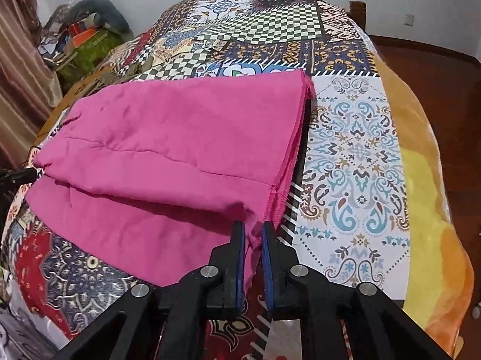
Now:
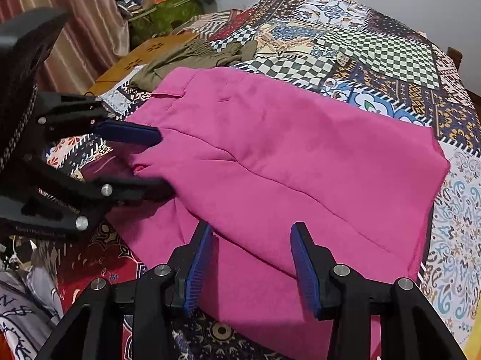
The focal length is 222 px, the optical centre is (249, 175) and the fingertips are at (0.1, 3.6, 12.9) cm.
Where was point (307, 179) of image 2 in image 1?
[154, 145]
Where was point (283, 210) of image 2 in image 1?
[134, 168]
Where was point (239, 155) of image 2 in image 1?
[105, 142]
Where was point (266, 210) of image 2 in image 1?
[119, 173]
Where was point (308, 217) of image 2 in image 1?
[152, 167]
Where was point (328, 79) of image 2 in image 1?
[199, 66]
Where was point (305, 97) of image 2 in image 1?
[160, 84]
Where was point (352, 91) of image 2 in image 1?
[220, 67]
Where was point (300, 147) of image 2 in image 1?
[154, 122]
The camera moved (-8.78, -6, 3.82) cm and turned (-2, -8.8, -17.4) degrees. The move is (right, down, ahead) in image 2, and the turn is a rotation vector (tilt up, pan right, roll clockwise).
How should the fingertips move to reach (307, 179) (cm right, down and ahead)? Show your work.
Match in image 1: (154, 145)
Lens distortion: too large to triangulate
Depth by eye ~ 16.2 cm
Right of the camera = (x - centre x) * depth / focal length = (307 - 249) * 16.2 / 222 = 4.2 cm
Down from the camera = (y - centre y) * depth / focal length = (179 - 175) * 16.2 / 222 = 0.3 cm
Offset = (right, down, depth) - fingertips = (4.2, 0.3, 16.2) - (0.1, 3.6, 12.9) = (4.1, -3.3, 3.3) cm
Between the fingers? no
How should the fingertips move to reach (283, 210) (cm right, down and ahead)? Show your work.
Match in image 1: (134, 168)
Lens distortion: too large to triangulate
Depth by eye ~ 14.1 cm
Right of the camera = (x - centre x) * depth / focal length = (283 - 249) * 14.1 / 222 = 2.2 cm
Down from the camera = (y - centre y) * depth / focal length = (210 - 175) * 14.1 / 222 = 2.2 cm
Offset = (right, down, depth) - fingertips = (2.2, 2.2, 14.1) - (0.1, 3.6, 12.9) = (2.1, -1.4, 1.2) cm
Between the fingers? maybe
